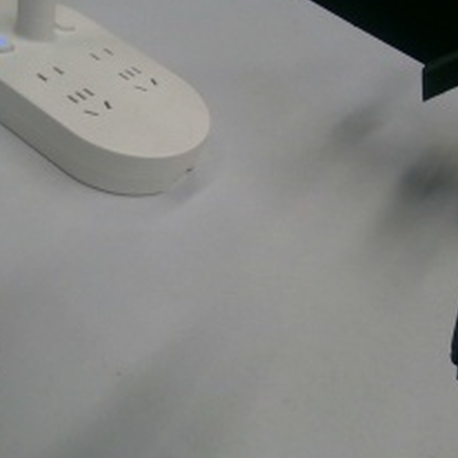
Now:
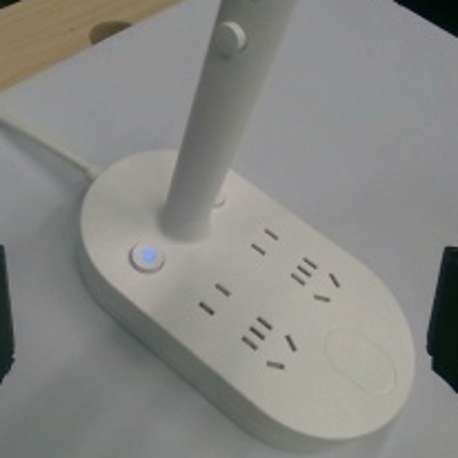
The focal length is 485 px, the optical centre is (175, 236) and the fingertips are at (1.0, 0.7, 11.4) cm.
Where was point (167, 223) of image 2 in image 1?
[18, 28]
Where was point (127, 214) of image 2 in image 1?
out of view
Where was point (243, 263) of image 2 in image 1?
[79, 60]
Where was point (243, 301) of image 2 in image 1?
[73, 78]
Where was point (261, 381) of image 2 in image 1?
[78, 119]
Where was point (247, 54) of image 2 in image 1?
out of view
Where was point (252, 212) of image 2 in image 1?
[94, 38]
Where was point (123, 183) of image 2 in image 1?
out of view
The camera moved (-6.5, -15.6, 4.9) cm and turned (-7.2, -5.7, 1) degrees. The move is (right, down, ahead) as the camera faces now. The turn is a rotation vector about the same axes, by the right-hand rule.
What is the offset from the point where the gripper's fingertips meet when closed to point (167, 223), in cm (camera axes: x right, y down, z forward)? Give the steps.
Same point in image 1: (18, 28)
Lens distortion: small
With the camera's turn undone = (18, 28) rotated by (7.2, 5.7, -1) degrees = (57, -39)
Disparity in y = -39 − 223 = -262 px
Pixels from centre = -39 − 236 = -275 px
Depth = (focal length × move down − pixels from centre × move ahead) / disparity = (485 × (-15.6) − (-275) × 4.9) / (-262) = (-7566 − (-1347.5)) / (-262) = -6218.5 / (-262) = 23.7 cm
Right of the camera = (x − centre x) × depth / focal length = (167 − 175) × 23.7 / 485 = -0.4 cm
Down from the camera = (y − centre y) × depth / focal length = (223 − 236) × 23.7 / 485 = -0.6 cm
Offset = (right, down, depth) − fingertips = (-0.4, -0.6, 23.7) − (1.0, 0.7, 11.4) = (-1.4, -1.3, 12.3) cm
Between the fingers? no
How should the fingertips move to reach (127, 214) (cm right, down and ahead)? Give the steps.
Same point in image 1: out of view, so can't triangulate
Depth ≈ 23.8 cm
Right of the camera = (x − centre x) × depth / focal length = (127 − 175) × 23.8 / 485 = -2.4 cm
Down from the camera = (y − centre y) × depth / focal length = (214 − 236) × 23.8 / 485 = -1.1 cm
Offset = (right, down, depth) − fingertips = (-2.4, -1.1, 23.8) − (1.0, 0.7, 11.4) = (-3.4, -1.8, 12.4) cm
Between the fingers? no
